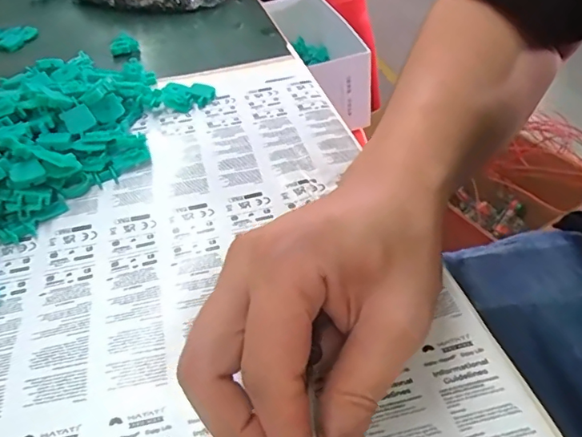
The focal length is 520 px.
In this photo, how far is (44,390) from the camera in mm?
225

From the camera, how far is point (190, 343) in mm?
191

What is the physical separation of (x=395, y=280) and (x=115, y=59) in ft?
1.304

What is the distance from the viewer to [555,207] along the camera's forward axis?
0.899m

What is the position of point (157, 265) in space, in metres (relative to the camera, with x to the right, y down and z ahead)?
(-0.073, 0.026, 0.281)

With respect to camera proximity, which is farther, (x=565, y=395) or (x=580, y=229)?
(x=580, y=229)

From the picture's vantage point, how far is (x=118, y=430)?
0.706ft

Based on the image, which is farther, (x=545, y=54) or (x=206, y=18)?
(x=206, y=18)

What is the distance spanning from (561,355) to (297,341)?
0.230 m

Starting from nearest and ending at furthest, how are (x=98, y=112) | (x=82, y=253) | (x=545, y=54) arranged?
(x=82, y=253) < (x=545, y=54) < (x=98, y=112)

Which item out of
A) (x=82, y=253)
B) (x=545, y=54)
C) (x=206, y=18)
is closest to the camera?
(x=82, y=253)

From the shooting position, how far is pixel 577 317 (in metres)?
0.335

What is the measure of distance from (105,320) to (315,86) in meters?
0.254

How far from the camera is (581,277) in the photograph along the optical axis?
353 mm

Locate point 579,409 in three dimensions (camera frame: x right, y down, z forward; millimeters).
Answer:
(169, 112, 312)

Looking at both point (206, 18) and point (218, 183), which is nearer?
point (218, 183)

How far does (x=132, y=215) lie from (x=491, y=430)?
0.223m

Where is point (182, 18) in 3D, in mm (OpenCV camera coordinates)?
(-117, -214, 557)

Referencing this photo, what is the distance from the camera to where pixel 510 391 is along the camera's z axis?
22.1 centimetres

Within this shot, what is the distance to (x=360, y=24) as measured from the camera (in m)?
1.223

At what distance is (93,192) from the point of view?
0.336 m

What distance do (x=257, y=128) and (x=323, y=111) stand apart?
53mm

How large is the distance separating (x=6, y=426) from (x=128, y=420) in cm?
5.0
